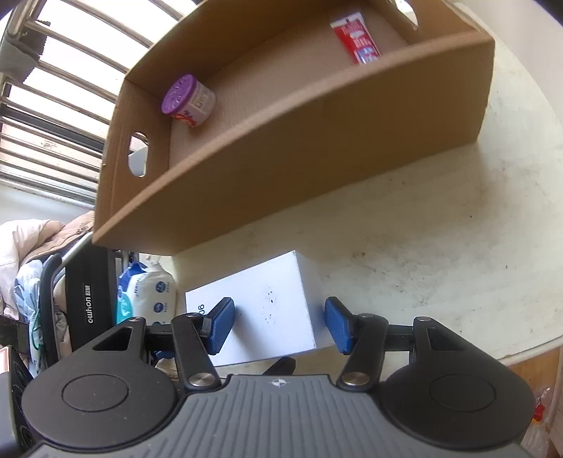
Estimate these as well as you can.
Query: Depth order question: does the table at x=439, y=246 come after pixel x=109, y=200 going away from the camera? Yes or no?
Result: No.
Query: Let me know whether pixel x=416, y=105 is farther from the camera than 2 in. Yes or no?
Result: Yes.
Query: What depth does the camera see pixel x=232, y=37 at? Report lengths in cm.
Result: 27.6 cm.
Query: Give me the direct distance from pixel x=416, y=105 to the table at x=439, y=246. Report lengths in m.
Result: 0.110 m.
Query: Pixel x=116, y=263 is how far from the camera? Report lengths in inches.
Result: 22.3 in.
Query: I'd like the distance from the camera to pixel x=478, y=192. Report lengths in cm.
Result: 16.5 cm.
